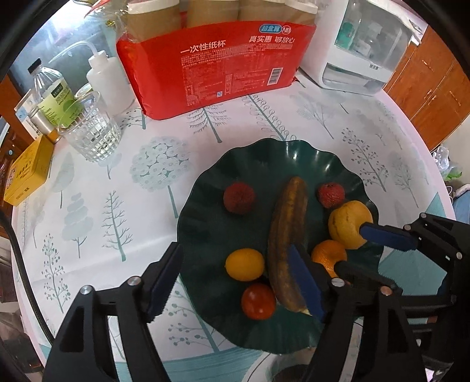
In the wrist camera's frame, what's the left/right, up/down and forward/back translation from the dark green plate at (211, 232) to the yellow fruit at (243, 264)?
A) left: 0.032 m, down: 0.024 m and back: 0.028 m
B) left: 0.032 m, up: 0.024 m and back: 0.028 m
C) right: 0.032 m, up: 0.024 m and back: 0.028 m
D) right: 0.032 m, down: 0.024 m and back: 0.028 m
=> D
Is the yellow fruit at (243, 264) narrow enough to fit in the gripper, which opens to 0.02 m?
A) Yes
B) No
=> B
